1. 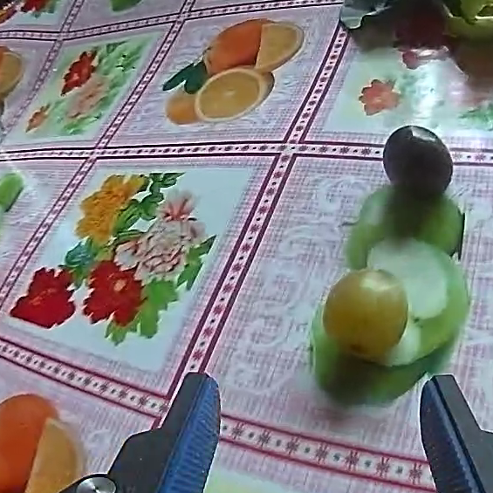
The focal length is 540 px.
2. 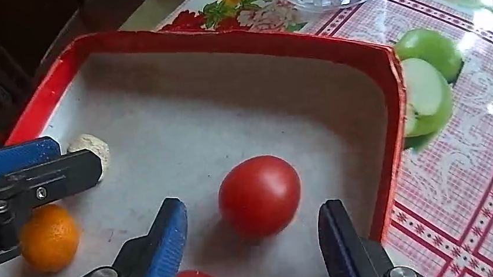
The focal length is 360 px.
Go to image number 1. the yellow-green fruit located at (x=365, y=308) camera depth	15.3 cm.
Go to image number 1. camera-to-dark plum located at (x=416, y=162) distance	18.6 cm.
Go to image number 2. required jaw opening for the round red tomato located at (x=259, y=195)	3.3 cm.
